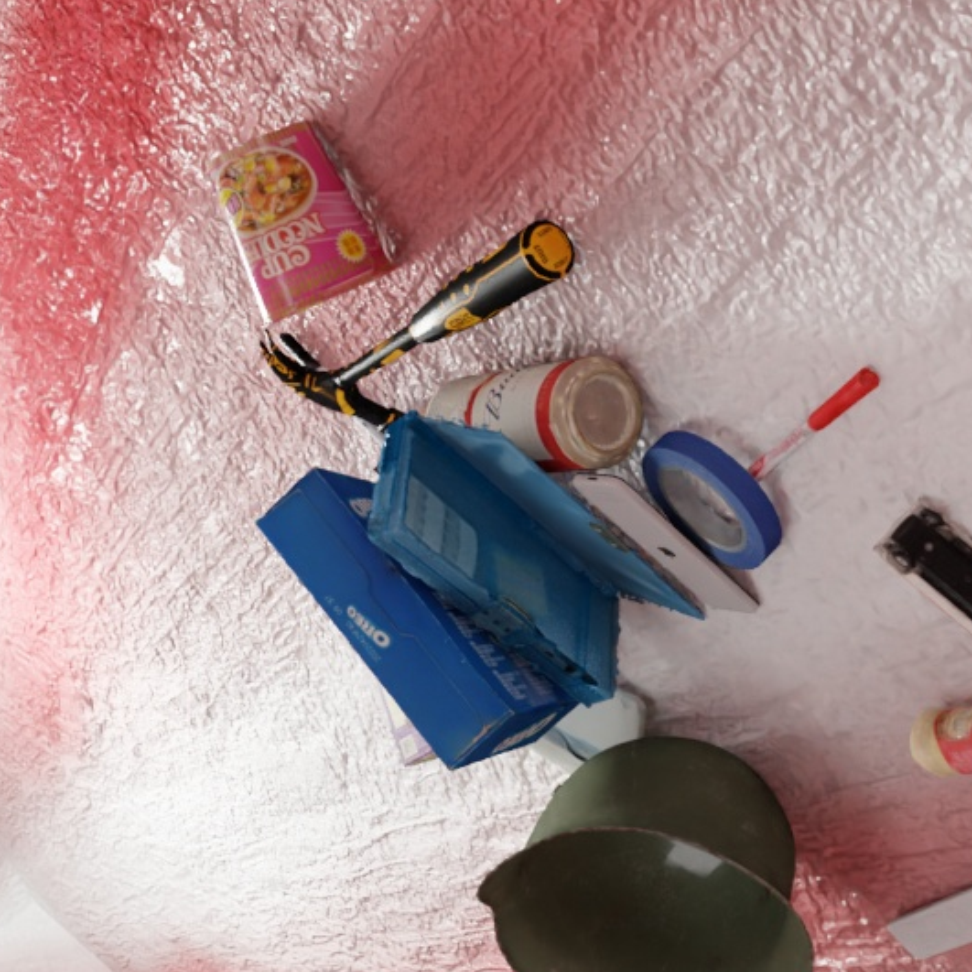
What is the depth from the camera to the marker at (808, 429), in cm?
91.3
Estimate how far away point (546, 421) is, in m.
1.009
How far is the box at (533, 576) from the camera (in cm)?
104.2
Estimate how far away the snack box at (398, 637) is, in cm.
110.5
